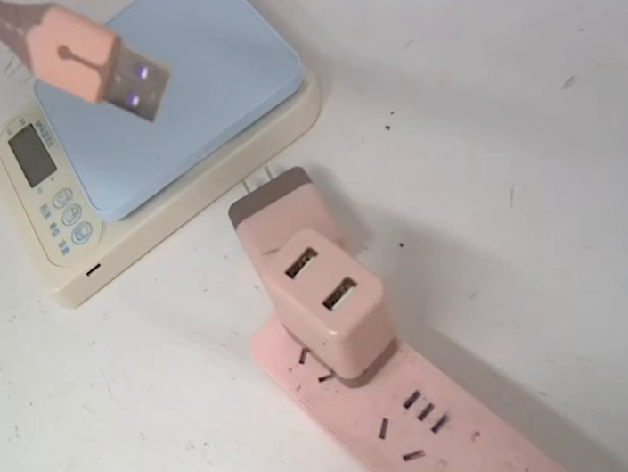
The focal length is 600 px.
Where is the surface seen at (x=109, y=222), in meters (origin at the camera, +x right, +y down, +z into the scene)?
(-0.107, -0.007, 0.304)

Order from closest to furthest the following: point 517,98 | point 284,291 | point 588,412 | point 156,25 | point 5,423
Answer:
point 284,291, point 588,412, point 5,423, point 517,98, point 156,25

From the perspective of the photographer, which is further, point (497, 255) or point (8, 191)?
point (8, 191)

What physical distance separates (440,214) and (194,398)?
138 millimetres

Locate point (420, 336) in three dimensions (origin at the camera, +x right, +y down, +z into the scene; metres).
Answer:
(0.043, 0.042, 0.267)

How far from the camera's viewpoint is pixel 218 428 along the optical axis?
0.259m

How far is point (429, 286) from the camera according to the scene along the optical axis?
0.279 m

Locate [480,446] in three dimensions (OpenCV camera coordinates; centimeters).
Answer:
(5.6, 6.8, 21.2)

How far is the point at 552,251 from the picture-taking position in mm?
278

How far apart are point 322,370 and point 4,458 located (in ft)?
0.556

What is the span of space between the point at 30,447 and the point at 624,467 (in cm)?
25.4

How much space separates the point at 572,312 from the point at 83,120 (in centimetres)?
25.5

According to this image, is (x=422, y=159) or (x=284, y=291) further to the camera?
(x=422, y=159)

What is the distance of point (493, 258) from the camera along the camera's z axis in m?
0.281

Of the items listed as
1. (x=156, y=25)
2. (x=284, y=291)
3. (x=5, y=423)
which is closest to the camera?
(x=284, y=291)

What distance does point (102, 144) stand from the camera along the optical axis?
1.040 ft

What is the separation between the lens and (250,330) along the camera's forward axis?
28.2cm

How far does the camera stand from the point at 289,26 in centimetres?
38.1

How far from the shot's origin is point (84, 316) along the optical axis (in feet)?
0.995

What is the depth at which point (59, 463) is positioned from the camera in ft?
0.859

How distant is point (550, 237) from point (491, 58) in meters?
0.101

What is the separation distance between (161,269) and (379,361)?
0.133 metres

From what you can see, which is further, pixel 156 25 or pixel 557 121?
pixel 156 25
